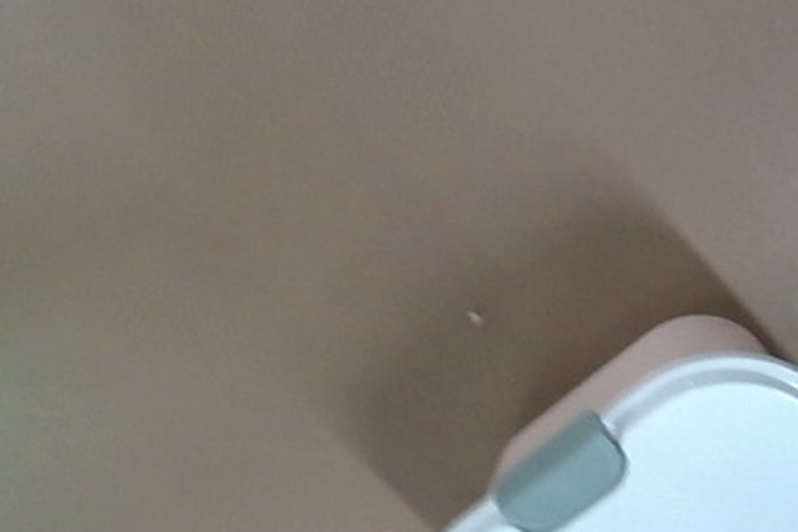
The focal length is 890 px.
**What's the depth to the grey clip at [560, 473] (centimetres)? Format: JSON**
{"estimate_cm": 41.0}

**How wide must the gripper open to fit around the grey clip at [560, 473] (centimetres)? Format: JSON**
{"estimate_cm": 3.7}

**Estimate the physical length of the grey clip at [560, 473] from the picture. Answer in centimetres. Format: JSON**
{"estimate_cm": 6.7}

